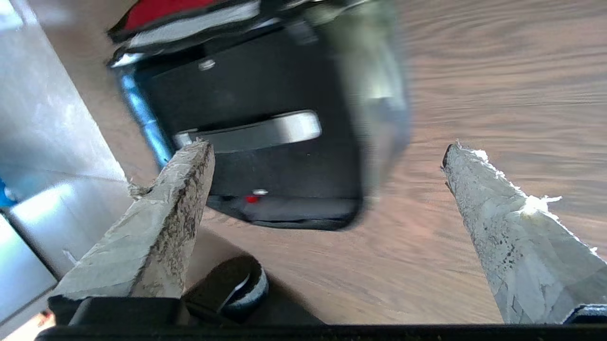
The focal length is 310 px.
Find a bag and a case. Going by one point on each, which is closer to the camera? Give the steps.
Bag: pixel (379, 95), depth ≈ 38.8 cm
Case: pixel (265, 85), depth ≈ 28.7 cm
Comparison: 28.7 < 38.8
Closer: case
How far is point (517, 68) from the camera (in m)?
0.305
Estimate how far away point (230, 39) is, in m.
0.281
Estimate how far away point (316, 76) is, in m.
0.258
